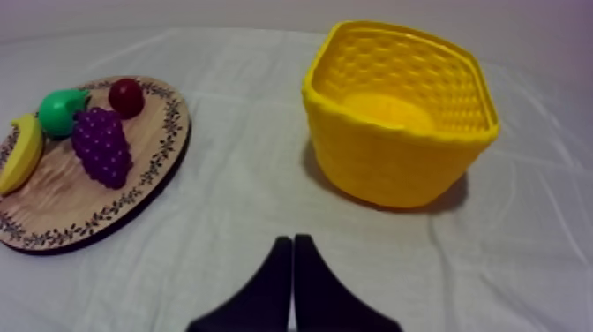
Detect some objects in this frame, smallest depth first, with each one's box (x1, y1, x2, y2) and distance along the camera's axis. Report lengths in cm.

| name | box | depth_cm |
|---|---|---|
| round wooden plate | [0, 77, 190, 252] | 30.0 |
| purple toy grapes | [71, 108, 131, 189] | 31.7 |
| yellow toy banana | [0, 114, 43, 195] | 31.9 |
| green toy fruit | [38, 89, 88, 137] | 35.8 |
| red toy fruit | [109, 79, 145, 119] | 39.0 |
| yellow plastic basket | [303, 21, 499, 208] | 44.5 |

